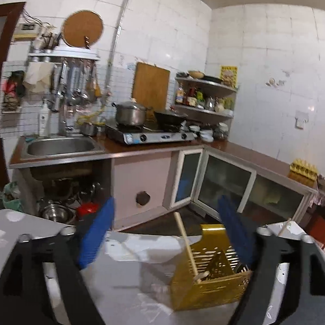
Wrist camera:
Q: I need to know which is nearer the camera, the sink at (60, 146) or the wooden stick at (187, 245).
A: the wooden stick
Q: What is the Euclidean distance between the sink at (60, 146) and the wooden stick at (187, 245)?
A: 40.0 inches
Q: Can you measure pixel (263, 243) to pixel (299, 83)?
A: 76.4 inches
